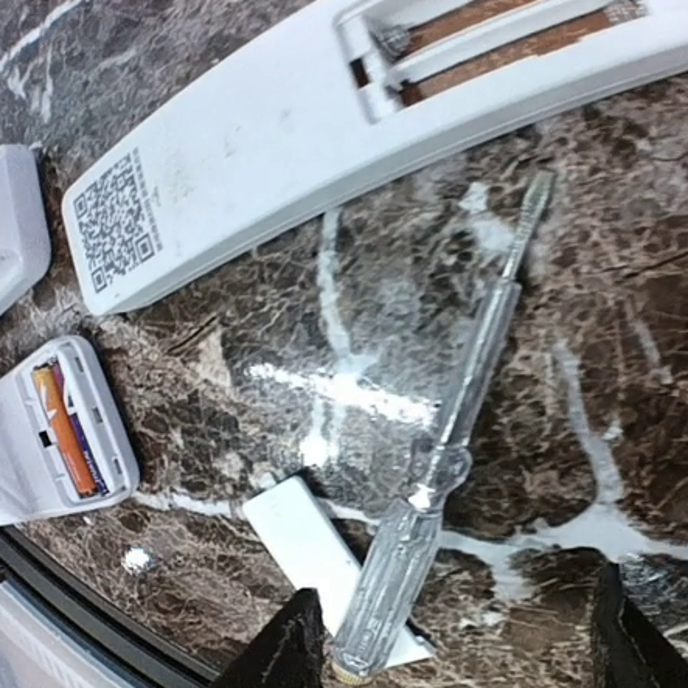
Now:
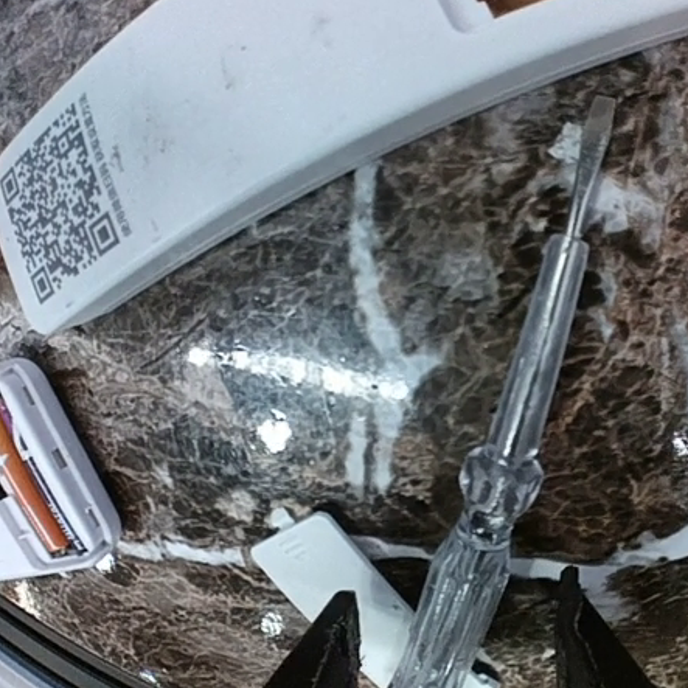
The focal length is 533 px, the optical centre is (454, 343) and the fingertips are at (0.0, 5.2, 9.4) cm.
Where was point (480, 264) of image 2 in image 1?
[407, 288]
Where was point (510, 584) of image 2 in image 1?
[437, 554]
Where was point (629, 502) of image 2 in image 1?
[523, 490]
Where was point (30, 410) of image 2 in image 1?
[79, 376]
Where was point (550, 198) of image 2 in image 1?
[459, 239]
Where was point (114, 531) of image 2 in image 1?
[133, 481]
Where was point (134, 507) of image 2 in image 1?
[152, 462]
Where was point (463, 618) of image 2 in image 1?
[399, 581]
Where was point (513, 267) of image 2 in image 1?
[430, 292]
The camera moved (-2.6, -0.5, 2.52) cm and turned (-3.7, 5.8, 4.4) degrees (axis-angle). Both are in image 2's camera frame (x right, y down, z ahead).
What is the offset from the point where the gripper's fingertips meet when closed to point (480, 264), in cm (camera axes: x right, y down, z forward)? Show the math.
Match in image 1: (407, 288)
Lens distortion: small
Corrected for the turn = (407, 288) rotated by (3.7, -5.8, -4.4) degrees = (346, 258)
Disparity in x = 346 - 480 = -134 px
Pixels from centre = 346 - 454 = -108 px
Depth = (focal length * move right - pixels from centre * move ahead) / disparity = (533 * (-2.6) - (-108) * 2.52) / (-134) = (-1385.8 - (-272.16)) / (-134) = -1113.64 / (-134) = 8.3 cm
Right of the camera = (x - centre x) * depth / focal length = (480 - 454) * 8.3 / 533 = 0.4 cm
Down from the camera = (y - centre y) * depth / focal length = (264 - 343) * 8.3 / 533 = -1.2 cm
Offset = (right, down, depth) - fingertips = (0.4, -1.2, 8.3) - (0.0, 5.2, 9.4) = (0.4, -6.4, -1.1) cm
Is that point where the fingertips would close? no
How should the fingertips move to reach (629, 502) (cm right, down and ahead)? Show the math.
Match in image 1: (523, 490)
Lens distortion: significant, but it mostly cancels in the depth
Corrected for the turn = (523, 490) rotated by (3.7, -5.8, -4.4) degrees = (478, 449)
Disparity in x = 478 - 629 = -151 px
Pixels from centre = 478 - 454 = 24 px
Depth = (focal length * move right - pixels from centre * move ahead) / disparity = (533 * (-2.6) - 24 * 2.52) / (-151) = (-1385.8 - 60.48) / (-151) = -1446.28 / (-151) = 9.6 cm
Right of the camera: about 3.4 cm
Down from the camera: about 3.1 cm
Offset = (right, down, depth) - fingertips = (3.4, 3.1, 9.6) - (0.0, 5.2, 9.4) = (3.4, -2.1, 0.2) cm
Is that point where the fingertips would close? maybe
